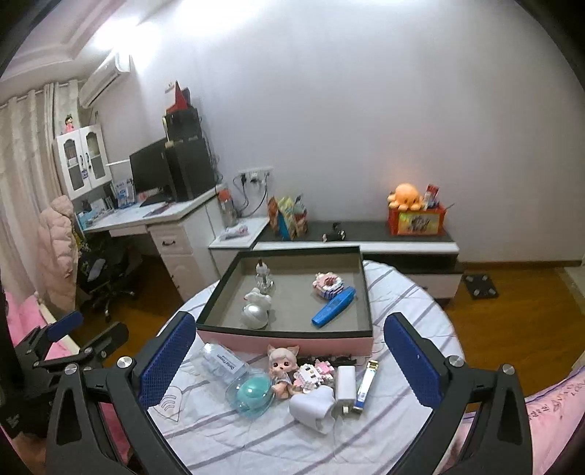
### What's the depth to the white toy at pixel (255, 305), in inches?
about 14.7 in

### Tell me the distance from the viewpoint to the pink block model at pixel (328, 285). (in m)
about 0.428 m

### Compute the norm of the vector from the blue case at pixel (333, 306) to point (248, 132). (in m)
about 1.303 m

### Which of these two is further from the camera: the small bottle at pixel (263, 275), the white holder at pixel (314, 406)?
the small bottle

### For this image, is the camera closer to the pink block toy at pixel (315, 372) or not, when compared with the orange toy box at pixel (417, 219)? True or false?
true

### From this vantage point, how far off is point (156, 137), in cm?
about 145.9 cm

